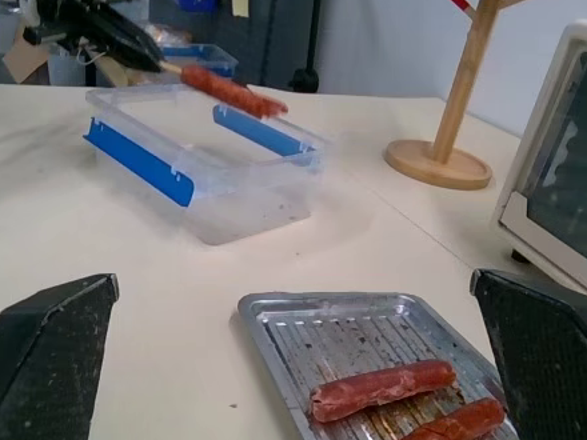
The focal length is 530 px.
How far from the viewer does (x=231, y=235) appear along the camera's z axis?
40.4 cm

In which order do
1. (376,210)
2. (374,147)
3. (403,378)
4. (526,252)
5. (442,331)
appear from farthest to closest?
(374,147), (376,210), (526,252), (442,331), (403,378)

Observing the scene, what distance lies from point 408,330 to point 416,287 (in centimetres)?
6.2

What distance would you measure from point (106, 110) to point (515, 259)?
362 mm

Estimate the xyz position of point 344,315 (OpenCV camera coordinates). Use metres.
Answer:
(0.033, 0.061, 0.336)

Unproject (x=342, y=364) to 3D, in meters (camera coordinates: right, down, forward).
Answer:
(0.027, 0.081, 0.291)

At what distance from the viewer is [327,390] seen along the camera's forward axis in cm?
25.2

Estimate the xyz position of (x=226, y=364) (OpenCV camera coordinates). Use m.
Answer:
(-0.036, 0.078, 0.280)

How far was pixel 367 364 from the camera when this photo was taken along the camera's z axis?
0.296 m

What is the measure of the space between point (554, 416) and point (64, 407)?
0.231ft

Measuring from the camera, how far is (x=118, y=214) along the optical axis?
0.408 m

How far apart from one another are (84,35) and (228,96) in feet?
0.398

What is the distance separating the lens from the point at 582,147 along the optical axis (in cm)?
39.3

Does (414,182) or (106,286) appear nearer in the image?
(106,286)

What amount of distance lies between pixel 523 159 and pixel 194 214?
26.8 centimetres

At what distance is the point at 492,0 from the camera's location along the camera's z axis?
0.567 meters

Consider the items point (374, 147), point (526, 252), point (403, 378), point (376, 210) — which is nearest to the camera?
point (403, 378)

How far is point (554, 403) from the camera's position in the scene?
2.95 inches

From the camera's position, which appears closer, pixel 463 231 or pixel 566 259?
pixel 566 259

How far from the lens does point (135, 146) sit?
1.269ft

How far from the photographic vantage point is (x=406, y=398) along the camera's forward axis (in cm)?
27.8

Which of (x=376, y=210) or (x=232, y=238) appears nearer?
(x=232, y=238)

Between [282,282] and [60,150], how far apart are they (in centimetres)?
27.4
